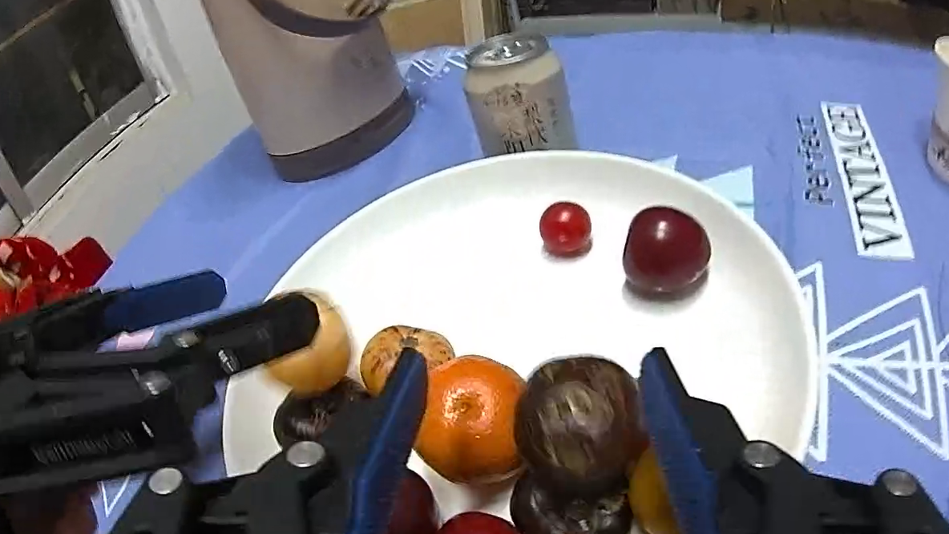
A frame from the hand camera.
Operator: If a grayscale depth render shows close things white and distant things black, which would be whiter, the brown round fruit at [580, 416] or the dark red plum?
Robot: the brown round fruit
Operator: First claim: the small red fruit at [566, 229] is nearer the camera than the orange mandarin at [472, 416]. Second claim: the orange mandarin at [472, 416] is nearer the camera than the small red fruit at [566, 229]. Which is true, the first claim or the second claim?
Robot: the second claim
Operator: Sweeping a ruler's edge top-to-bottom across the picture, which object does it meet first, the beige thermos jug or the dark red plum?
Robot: the beige thermos jug
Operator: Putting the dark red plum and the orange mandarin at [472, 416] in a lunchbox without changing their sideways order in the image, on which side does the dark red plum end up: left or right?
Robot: right
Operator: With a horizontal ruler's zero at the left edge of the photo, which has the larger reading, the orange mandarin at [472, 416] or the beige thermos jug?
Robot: the orange mandarin
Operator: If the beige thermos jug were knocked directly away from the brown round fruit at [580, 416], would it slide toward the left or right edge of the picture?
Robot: left
